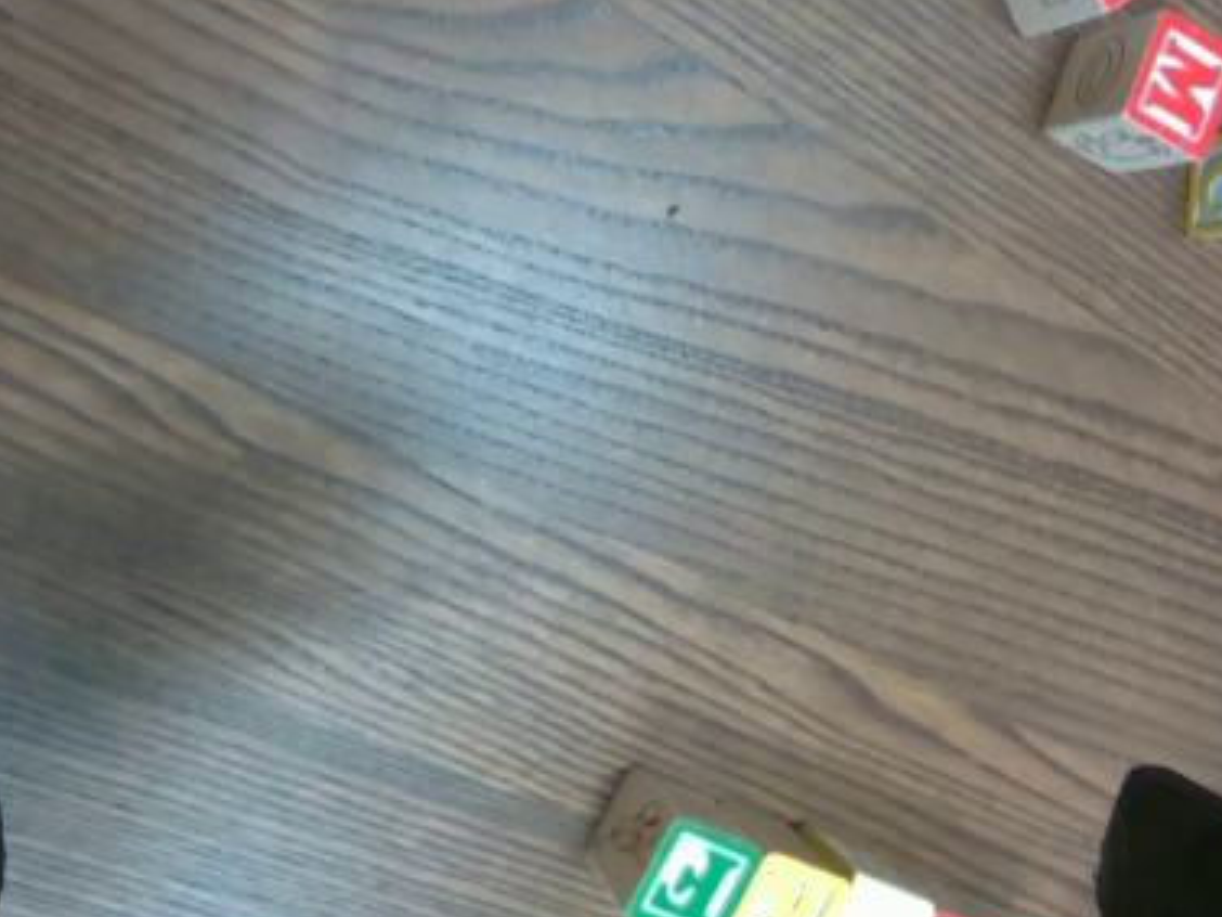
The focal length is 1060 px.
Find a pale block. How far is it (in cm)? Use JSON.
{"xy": [1142, 95], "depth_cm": 27.3}
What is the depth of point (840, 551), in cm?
30.1
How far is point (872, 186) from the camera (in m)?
0.288
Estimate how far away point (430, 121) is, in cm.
25.1
